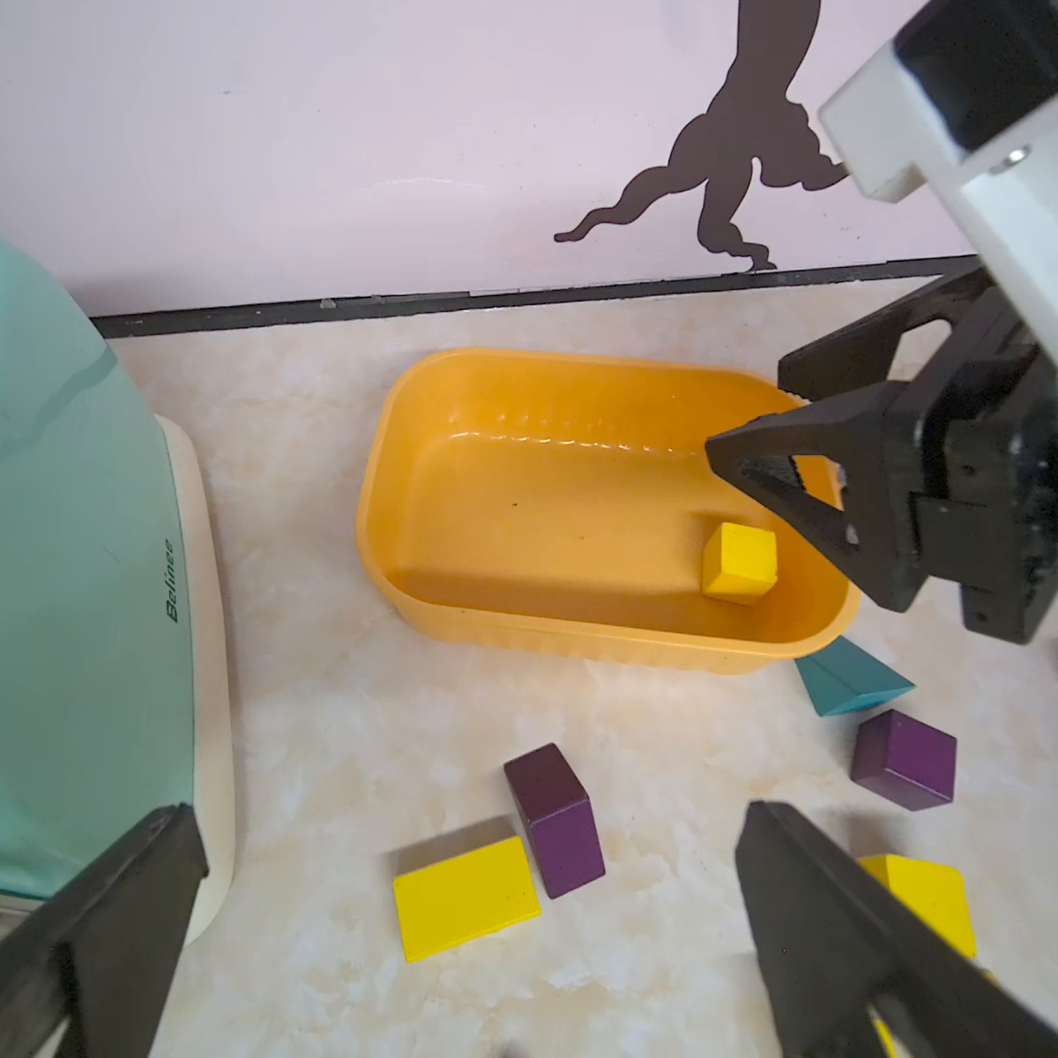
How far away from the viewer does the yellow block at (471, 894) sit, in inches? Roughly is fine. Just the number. 10
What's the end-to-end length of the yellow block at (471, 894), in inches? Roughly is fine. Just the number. 2
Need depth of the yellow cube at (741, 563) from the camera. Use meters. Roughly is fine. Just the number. 0.32
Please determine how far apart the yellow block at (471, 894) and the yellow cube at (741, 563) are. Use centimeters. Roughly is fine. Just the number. 20
